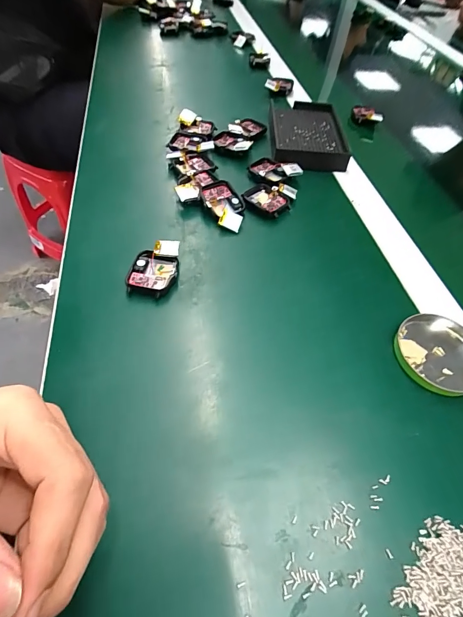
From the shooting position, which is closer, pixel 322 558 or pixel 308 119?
pixel 322 558

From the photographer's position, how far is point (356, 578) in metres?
0.17

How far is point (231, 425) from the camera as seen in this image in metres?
0.22

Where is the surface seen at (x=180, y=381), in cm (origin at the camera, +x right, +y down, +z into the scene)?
(-3.6, 5.1, 23.4)

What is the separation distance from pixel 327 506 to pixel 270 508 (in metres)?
0.03

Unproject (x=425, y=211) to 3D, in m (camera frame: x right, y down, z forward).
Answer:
(0.713, -0.357, 1.228)

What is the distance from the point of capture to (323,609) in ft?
0.55

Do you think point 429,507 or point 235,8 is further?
point 235,8

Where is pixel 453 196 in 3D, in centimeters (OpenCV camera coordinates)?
(77.1, -38.7, 115.6)

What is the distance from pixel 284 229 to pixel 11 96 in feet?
2.28

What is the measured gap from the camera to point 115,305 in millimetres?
272

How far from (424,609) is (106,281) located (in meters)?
0.29

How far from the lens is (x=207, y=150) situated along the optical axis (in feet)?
1.29

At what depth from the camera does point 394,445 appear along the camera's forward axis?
0.22 m

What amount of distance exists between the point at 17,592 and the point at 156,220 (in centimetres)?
29.0

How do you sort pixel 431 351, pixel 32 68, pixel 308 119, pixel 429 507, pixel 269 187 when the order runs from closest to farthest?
pixel 429 507 < pixel 431 351 < pixel 269 187 < pixel 308 119 < pixel 32 68

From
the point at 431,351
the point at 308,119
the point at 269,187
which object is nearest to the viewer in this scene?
the point at 431,351

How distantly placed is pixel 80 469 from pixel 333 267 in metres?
0.26

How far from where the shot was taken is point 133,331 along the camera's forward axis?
0.26 metres

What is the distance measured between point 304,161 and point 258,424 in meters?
0.32

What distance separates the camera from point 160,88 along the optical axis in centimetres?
50.6

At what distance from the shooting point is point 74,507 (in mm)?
117

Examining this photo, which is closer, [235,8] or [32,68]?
[32,68]
